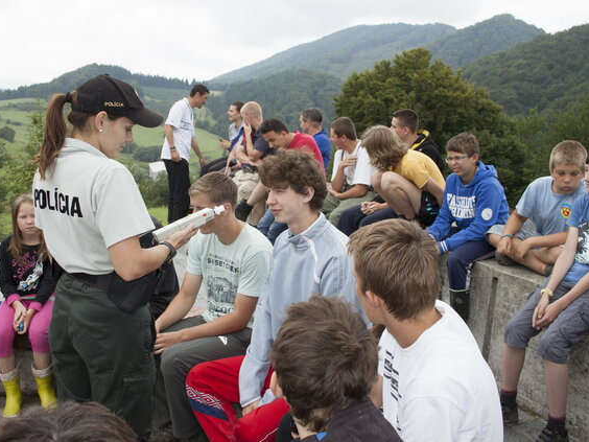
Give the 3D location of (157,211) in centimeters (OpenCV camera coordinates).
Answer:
(-501, -34, 1783)

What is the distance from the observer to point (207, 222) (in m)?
2.97

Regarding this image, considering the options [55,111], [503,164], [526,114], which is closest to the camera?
[55,111]

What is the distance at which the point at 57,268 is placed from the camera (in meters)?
3.16

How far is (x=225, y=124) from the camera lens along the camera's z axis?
69.0m

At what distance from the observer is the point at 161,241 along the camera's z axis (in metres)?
2.49

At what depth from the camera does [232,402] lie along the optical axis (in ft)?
9.06

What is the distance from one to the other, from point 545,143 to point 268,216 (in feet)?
115

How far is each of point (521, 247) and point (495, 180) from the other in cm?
75

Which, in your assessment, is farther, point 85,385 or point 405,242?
point 85,385

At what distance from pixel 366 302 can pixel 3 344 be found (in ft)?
8.89

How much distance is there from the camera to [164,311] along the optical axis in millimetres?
3393

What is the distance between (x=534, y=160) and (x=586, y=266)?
33.8m

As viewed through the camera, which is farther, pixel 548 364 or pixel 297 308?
pixel 548 364

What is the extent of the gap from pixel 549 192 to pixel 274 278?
227 centimetres

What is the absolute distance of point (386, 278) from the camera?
1689 millimetres

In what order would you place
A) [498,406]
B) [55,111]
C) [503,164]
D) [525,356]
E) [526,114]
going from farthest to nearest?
[526,114], [503,164], [525,356], [55,111], [498,406]

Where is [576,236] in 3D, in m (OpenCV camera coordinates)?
(1.73, 0.10, 3.03)

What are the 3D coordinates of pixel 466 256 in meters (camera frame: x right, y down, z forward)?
(1.32, 0.27, 3.80)

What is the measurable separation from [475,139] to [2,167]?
81.5 ft

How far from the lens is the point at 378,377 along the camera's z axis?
6.83 feet

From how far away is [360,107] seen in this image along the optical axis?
1382 inches

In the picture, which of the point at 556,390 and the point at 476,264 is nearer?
the point at 556,390
